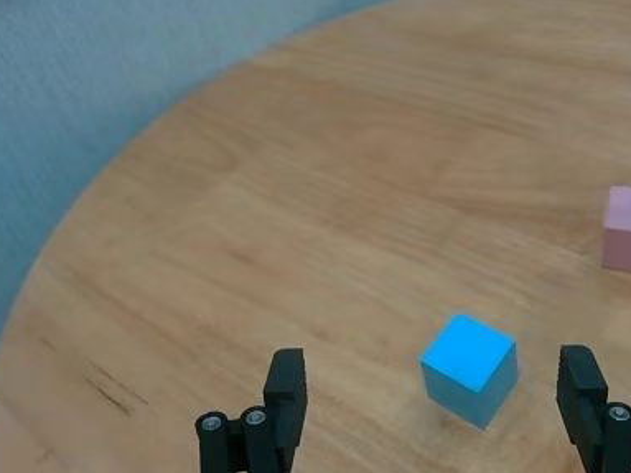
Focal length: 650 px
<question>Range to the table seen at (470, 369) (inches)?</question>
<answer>10.4 inches</answer>
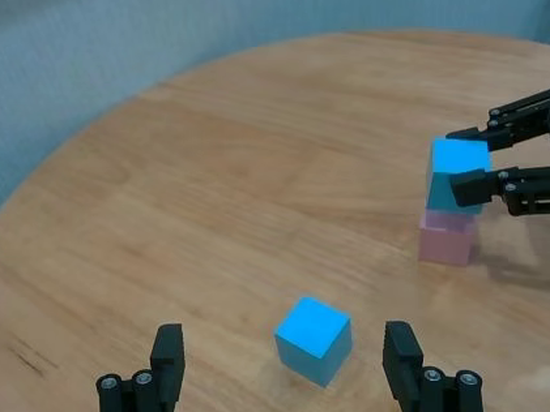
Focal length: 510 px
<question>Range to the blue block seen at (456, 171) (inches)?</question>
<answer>10.9 inches</answer>
